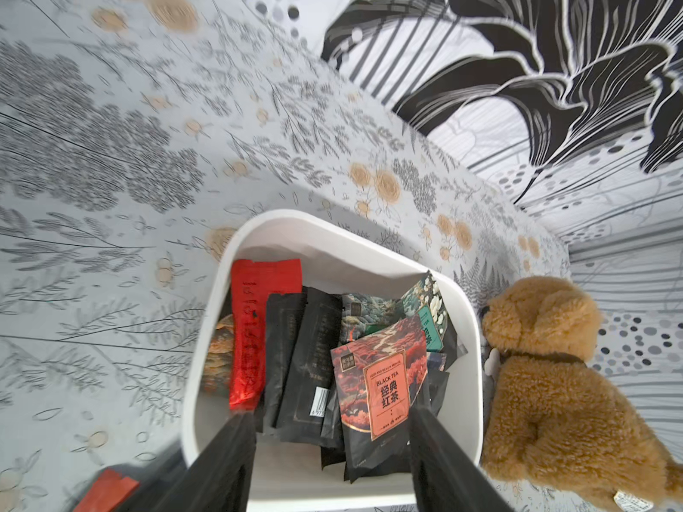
depth at pixel column 70, row 271: 173 mm
depth at pixel column 225, row 467: 68 mm
depth at pixel column 578, row 100: 388 mm
depth at pixel column 36, row 34: 190 mm
depth at pixel column 295, row 274: 231 mm
